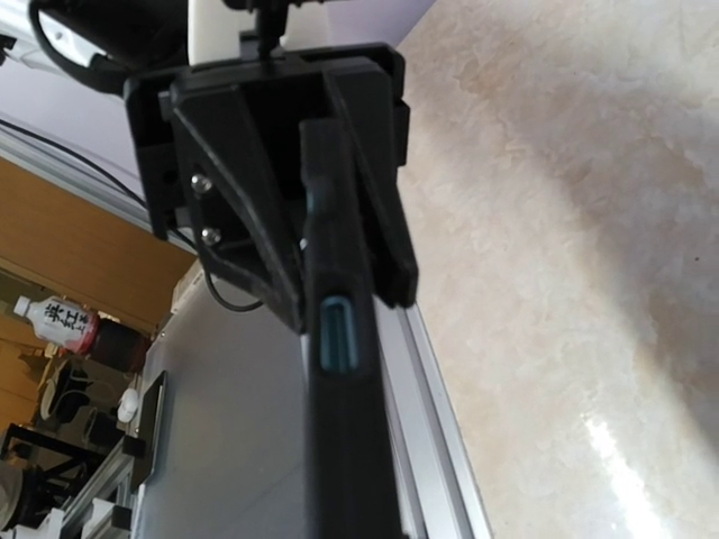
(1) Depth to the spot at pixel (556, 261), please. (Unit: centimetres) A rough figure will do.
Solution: Approximately 31 centimetres.
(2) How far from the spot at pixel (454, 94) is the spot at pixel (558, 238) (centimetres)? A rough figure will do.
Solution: It's about 22 centimetres.
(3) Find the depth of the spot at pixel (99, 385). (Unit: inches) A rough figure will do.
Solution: Roughly 117 inches.
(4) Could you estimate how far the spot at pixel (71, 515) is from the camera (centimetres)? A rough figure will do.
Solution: Its depth is about 82 centimetres.
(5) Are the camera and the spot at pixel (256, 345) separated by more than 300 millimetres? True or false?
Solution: true
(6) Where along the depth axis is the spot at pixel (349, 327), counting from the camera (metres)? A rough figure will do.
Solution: That's 0.09 metres.
